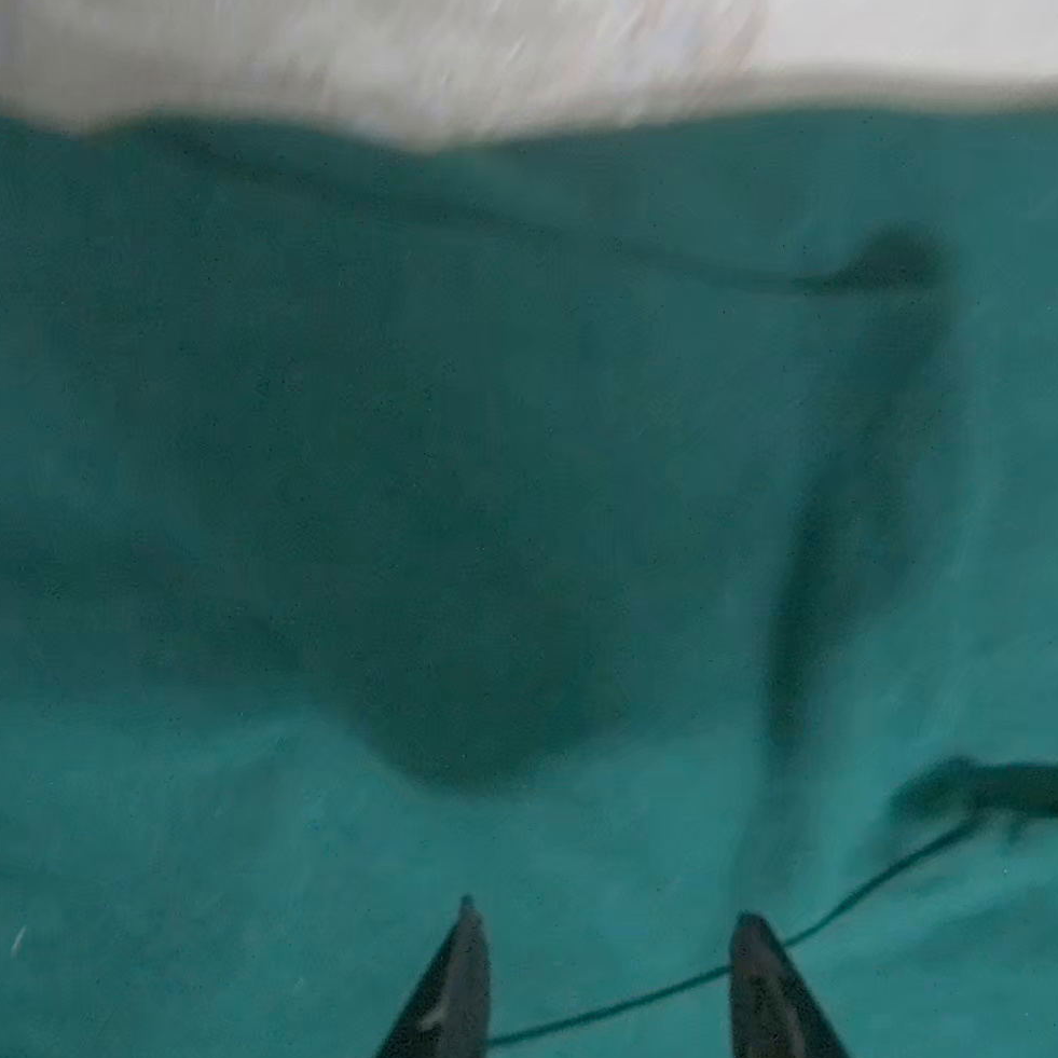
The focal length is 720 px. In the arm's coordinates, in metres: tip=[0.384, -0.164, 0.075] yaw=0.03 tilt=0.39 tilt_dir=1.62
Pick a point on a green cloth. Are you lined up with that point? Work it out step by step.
Green cloth: pixel (306, 531)
Going straight down, the gripper lands at: (608, 783)
Error right in the picture ≈ -0.060 m
Error up in the picture ≈ 0.048 m
Picture right, in the arm's axes = (cos(yaw), sin(yaw)) = (cos(0.03), sin(0.03)) = (1.000, 0.030)
Picture up, in the arm's axes = (-sin(yaw), cos(yaw)) = (-0.030, 1.000)
Move = error right × picture right + error up × picture up = -0.060 × (1.000, 0.030) + 0.048 × (-0.030, 1.000) = (-0.061, 0.046) m
Goal = tip + move = (0.384, -0.164) + (-0.061, 0.046) = (0.323, -0.118) m
Length of the move = √((-0.061)² + 0.046²) = 0.076 m
Lined up (within 0.02 m)? 0.076 ≥ 0.02, so no
